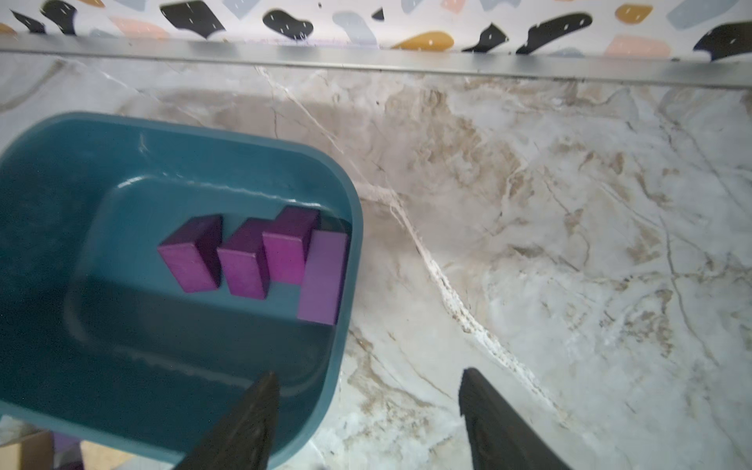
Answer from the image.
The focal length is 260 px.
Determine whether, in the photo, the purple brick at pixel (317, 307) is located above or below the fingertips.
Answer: above
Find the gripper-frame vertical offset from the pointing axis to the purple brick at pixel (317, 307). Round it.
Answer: 4 centimeters down
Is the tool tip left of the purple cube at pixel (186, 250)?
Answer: no
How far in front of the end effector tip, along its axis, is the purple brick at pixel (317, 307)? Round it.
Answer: 8 centimeters
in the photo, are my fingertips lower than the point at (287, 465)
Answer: no
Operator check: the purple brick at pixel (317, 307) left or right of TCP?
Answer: left
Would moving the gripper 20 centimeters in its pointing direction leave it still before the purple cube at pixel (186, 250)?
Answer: no
